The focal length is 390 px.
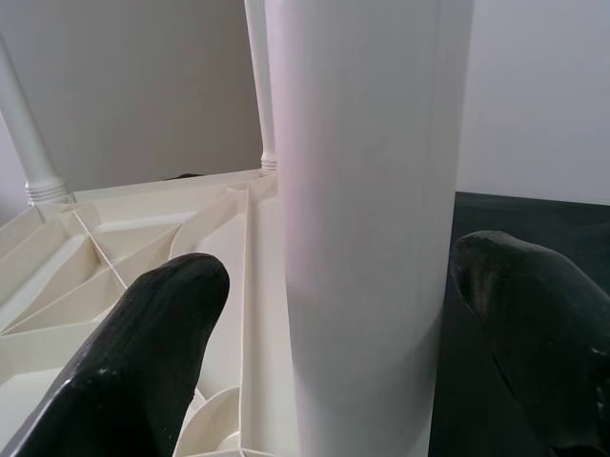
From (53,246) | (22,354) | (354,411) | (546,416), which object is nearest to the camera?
(546,416)

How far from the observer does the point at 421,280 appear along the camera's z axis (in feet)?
0.282

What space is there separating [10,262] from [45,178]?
16.3cm

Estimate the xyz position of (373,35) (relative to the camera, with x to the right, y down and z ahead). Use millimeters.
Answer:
(11, -32, 66)

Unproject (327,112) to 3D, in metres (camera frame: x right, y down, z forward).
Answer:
(0.004, -0.020, 0.071)

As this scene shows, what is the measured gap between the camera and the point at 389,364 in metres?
0.087

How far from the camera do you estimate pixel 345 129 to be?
0.232 ft

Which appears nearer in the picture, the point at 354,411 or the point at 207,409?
the point at 354,411

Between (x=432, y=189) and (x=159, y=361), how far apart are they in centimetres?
6.1

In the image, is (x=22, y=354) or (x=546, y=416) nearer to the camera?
(x=546, y=416)

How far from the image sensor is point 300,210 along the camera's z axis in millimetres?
80

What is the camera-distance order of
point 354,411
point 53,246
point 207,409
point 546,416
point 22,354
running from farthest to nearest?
point 53,246, point 22,354, point 207,409, point 354,411, point 546,416

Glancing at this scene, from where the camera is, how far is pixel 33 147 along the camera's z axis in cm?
47.9

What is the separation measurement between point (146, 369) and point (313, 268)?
0.121ft

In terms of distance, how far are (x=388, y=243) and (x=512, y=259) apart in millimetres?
24

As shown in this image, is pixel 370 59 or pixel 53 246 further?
pixel 53 246

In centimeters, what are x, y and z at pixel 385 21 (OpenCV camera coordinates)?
(1.3, -3.4, 6.6)

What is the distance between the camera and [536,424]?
2.65 inches

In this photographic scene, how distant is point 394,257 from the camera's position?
0.080m

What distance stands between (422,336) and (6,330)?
26.6 centimetres

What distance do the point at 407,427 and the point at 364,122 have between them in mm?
73

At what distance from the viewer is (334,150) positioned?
0.072 m

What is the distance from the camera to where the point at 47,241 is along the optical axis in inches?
16.04
